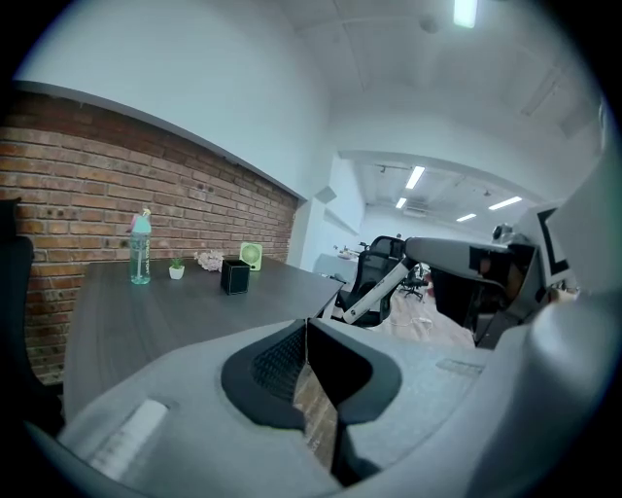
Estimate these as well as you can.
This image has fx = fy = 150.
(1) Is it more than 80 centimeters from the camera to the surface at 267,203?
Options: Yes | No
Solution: Yes
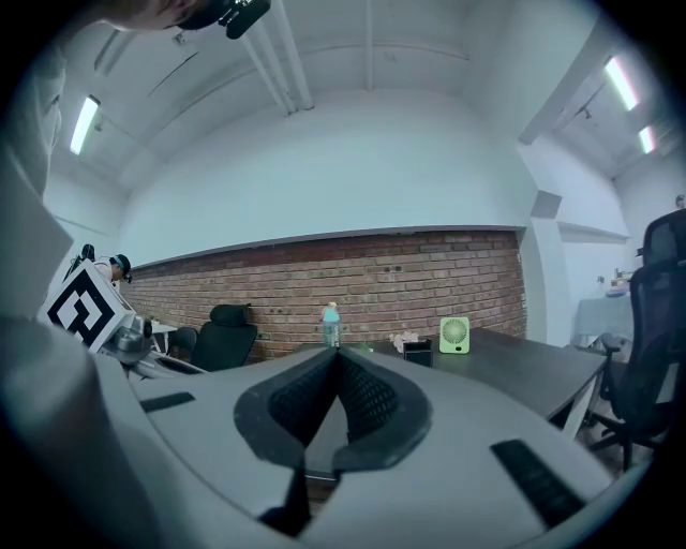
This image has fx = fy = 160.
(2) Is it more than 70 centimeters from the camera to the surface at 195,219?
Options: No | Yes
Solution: Yes
